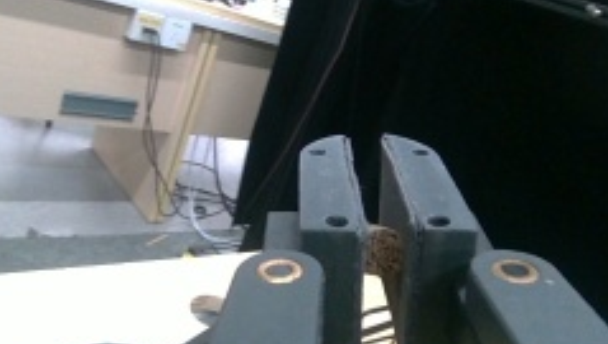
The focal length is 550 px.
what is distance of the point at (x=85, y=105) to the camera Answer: 1.51 metres.
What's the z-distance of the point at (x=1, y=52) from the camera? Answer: 1.32 metres.
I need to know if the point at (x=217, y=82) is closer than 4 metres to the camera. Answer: Yes.
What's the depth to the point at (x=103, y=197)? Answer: 1.87 metres.
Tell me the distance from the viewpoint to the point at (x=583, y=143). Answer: 1.19 metres.
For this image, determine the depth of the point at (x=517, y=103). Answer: 1.31 metres.
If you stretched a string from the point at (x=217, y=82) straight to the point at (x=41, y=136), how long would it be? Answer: 0.86 metres.
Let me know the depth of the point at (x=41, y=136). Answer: 2.13 metres.
